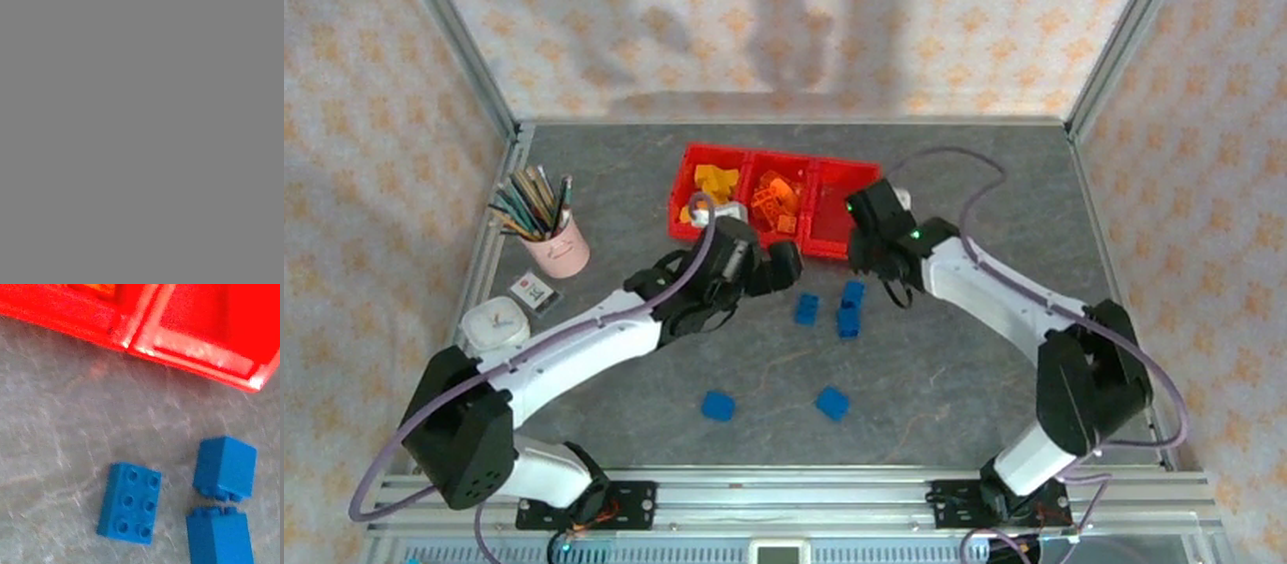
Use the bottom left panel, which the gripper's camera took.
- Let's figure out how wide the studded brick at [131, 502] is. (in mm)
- 36 mm
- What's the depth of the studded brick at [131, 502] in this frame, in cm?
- 23.8 cm
